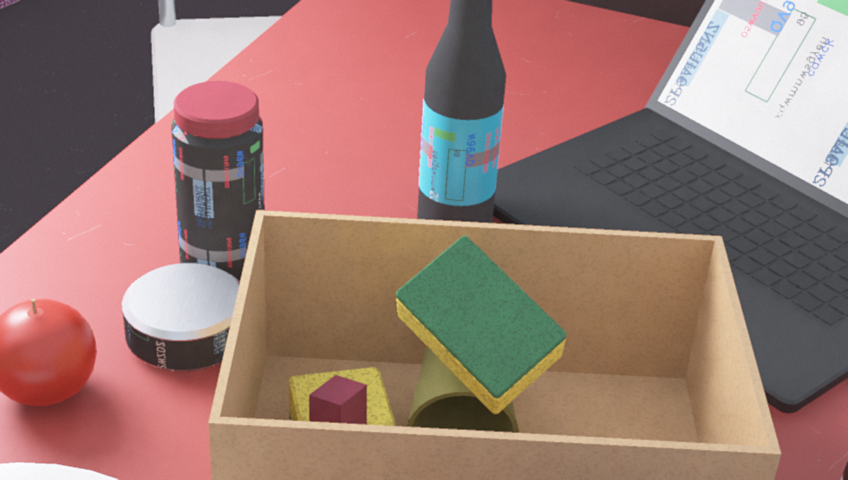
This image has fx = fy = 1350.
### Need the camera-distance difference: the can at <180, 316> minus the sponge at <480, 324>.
~12.3 centimetres

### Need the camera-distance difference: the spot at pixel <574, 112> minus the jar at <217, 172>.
~31.3 centimetres

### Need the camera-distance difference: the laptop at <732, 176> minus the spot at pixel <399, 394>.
~23.1 centimetres

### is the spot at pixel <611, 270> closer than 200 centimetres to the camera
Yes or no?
Yes

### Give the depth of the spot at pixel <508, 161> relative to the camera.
~116.4 centimetres

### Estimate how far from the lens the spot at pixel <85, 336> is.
~86.8 centimetres

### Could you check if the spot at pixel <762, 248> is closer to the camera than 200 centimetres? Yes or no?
Yes

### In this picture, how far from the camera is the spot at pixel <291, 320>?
~91.4 centimetres

